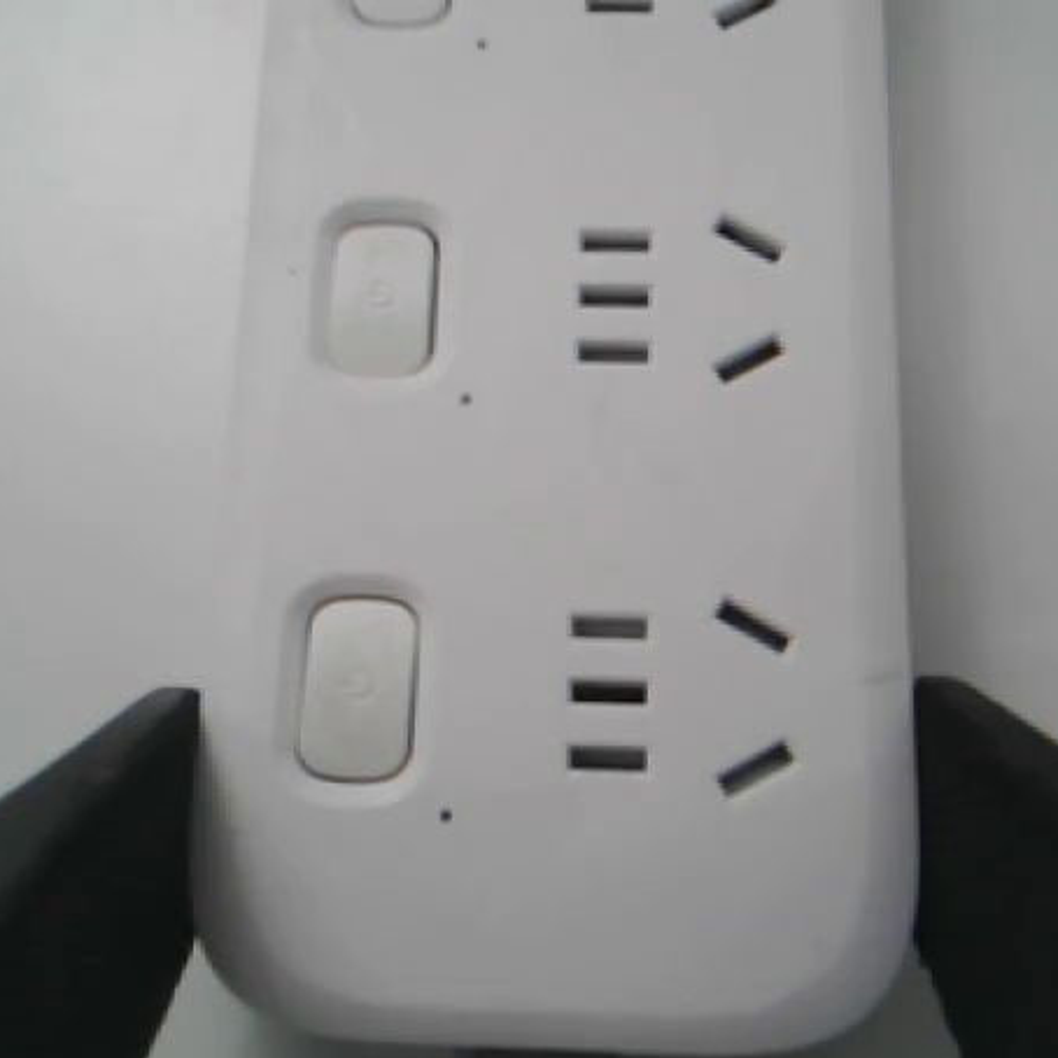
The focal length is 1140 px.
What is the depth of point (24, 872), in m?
0.082
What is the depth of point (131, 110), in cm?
15.9
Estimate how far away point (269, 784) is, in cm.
10.1
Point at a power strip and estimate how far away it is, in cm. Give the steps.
Pixel: (555, 781)
Opposite edges: (227, 526), (900, 526)
Apparent span = 900 − 227 = 673 px
Real span ≈ 6.3 cm
Distance = focal length × real span ÷ apparent span = 1140 × 6.3 ÷ 673 = 10.7 cm
